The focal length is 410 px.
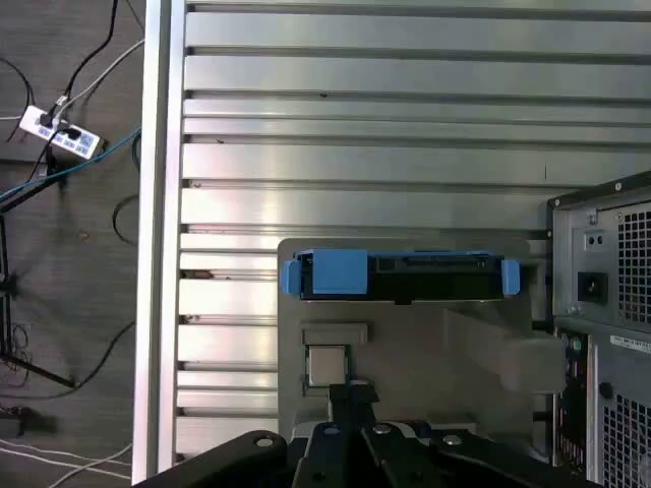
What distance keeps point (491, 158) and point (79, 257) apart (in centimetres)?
120.9

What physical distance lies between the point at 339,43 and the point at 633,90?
26.7 cm

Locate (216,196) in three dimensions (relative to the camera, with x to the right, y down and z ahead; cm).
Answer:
(-9.4, -4.6, 35.6)

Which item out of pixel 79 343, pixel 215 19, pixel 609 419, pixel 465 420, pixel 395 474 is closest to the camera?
pixel 395 474

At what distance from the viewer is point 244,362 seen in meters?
0.350

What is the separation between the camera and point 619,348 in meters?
0.268

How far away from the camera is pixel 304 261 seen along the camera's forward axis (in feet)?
0.651

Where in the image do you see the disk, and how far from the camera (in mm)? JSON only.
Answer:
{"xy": [397, 278], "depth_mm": 197}

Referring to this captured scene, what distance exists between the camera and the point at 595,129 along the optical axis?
357 mm

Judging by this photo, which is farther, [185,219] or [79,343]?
[79,343]

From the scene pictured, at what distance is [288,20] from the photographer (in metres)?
0.360

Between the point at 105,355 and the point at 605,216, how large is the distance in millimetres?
1273

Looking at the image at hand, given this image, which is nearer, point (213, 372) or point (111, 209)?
point (213, 372)

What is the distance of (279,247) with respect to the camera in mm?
346

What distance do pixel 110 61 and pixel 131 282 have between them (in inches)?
26.54

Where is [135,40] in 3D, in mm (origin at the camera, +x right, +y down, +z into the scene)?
(-571, -636, 1219)

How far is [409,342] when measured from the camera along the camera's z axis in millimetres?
342

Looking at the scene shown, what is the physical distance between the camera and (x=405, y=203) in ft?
1.164
